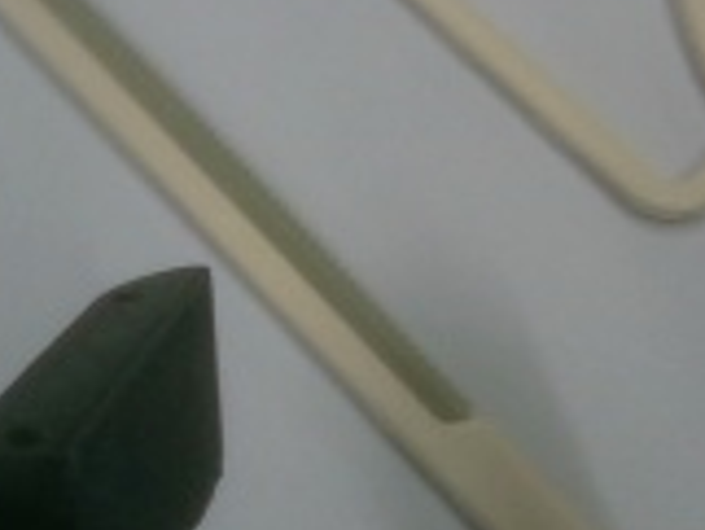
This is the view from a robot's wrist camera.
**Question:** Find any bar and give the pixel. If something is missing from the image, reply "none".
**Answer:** [238, 243]

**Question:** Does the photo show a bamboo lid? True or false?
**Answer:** false

